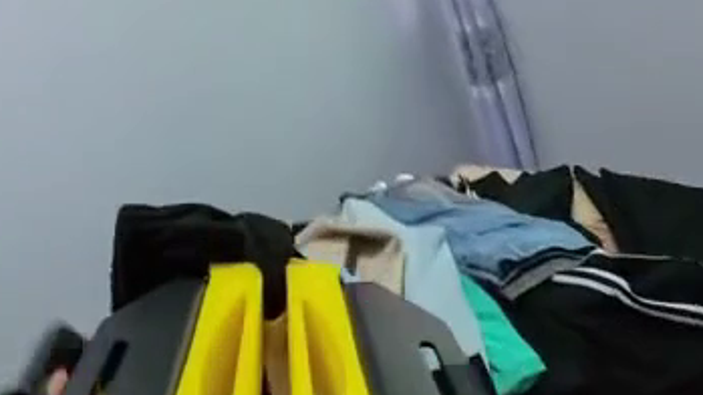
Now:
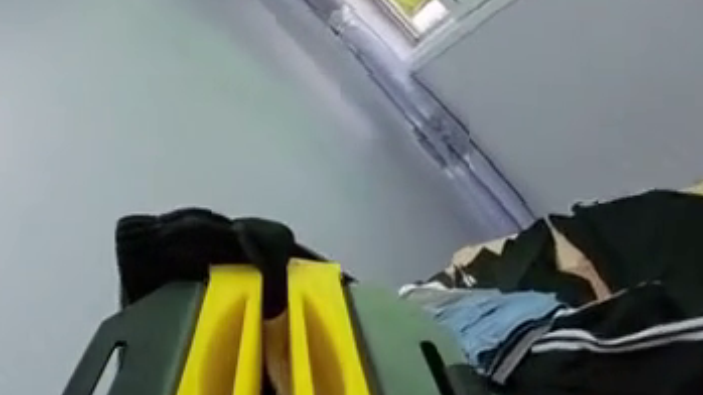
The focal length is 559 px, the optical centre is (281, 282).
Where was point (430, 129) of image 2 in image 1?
[476, 40]
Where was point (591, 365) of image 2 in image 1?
[613, 316]
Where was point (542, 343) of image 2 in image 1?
[568, 275]
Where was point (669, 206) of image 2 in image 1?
out of view
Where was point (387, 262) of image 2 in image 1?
[390, 148]
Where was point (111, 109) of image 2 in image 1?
out of view
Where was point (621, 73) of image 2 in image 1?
[692, 70]
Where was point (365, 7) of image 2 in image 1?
out of view
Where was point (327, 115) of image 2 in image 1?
out of view
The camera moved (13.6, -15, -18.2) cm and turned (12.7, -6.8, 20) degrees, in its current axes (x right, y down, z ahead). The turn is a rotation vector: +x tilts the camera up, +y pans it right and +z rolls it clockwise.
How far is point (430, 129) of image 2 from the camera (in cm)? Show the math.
Same point in image 1: (476, 40)
Lens distortion: too large to triangulate
Estimated depth ≈ 315.1 cm
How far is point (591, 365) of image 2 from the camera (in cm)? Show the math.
Same point in image 1: (613, 316)
Lens distortion: too large to triangulate
Estimated depth ≈ 109.6 cm
